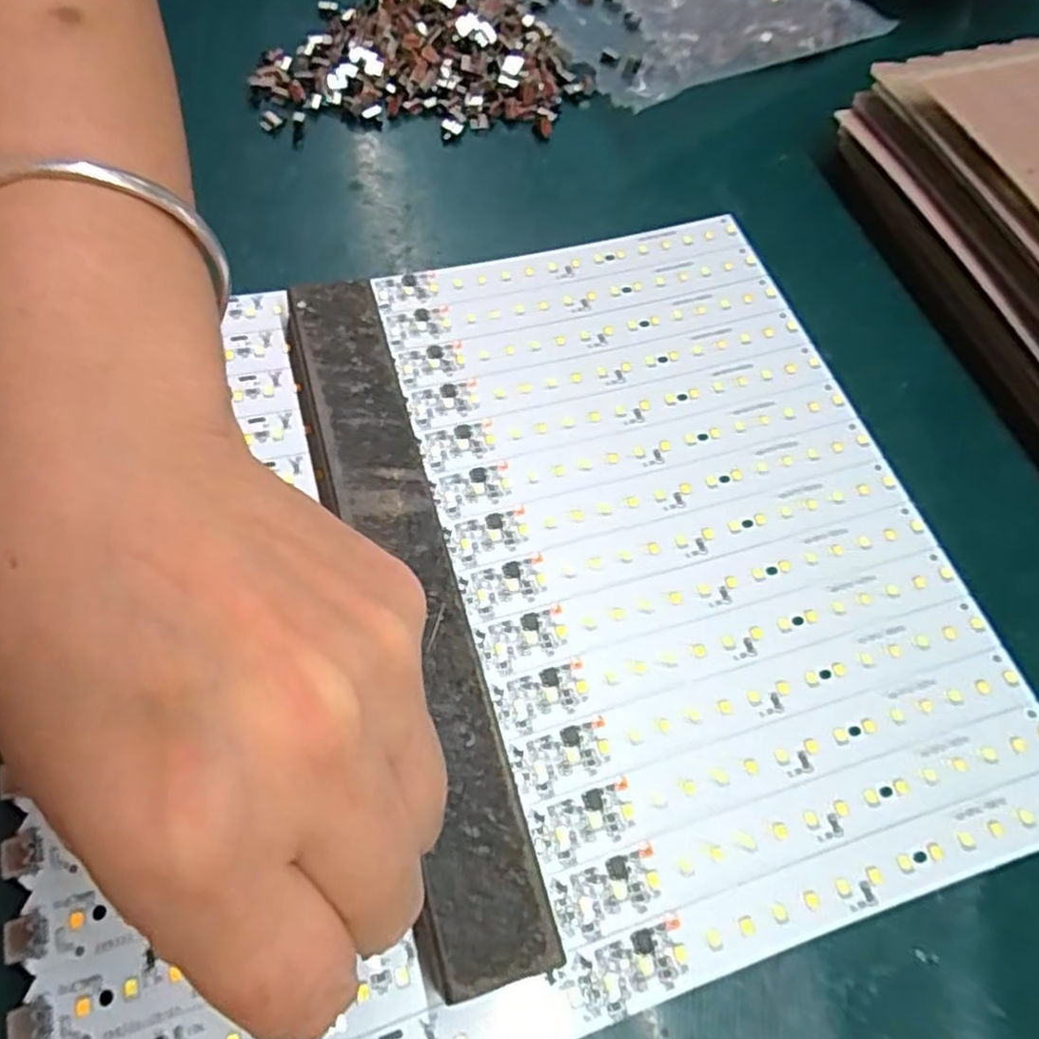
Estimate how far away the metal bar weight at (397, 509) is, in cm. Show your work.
Endpoints: (302, 286), (501, 989)
True span ~ 21.8 cm
Span in pixels = sqrt((501 - 302)**2 + (989 - 286)**2) = 731 px
Focal length ~ 710 px
Depth = focal length * true span / span in pixels = 710 * 21.8 / 731 = 21.2 cm
